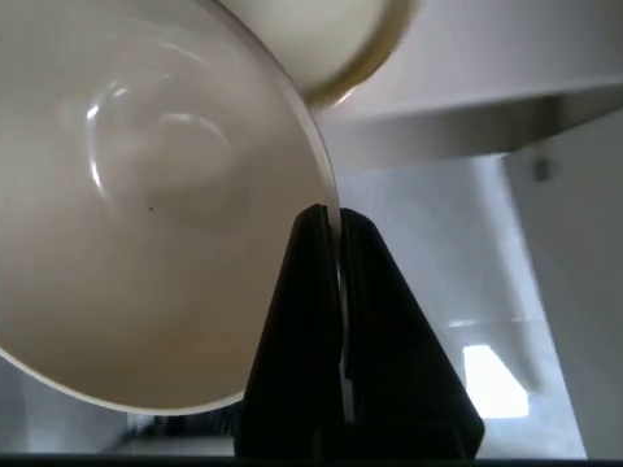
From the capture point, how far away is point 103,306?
18.7cm

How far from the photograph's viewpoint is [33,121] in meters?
0.18

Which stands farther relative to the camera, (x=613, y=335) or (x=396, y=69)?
(x=613, y=335)

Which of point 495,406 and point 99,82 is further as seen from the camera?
point 495,406

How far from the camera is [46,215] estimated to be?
0.607ft

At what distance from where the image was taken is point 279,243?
175mm

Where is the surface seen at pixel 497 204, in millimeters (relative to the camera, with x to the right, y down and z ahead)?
(277, -43, 635)

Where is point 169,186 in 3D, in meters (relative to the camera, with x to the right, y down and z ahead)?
(-0.066, -0.022, 0.196)

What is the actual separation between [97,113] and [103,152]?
0.02 m

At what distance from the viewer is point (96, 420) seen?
724 mm

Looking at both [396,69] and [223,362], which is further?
[396,69]

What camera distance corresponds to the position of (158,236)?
0.20m

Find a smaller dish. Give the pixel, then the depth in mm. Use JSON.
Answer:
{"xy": [335, 36], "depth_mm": 252}

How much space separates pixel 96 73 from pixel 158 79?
2.6 centimetres

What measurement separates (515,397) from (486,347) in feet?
0.29

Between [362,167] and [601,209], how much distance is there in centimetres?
27.3

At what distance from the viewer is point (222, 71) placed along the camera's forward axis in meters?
0.17

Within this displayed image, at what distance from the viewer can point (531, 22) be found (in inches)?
9.11
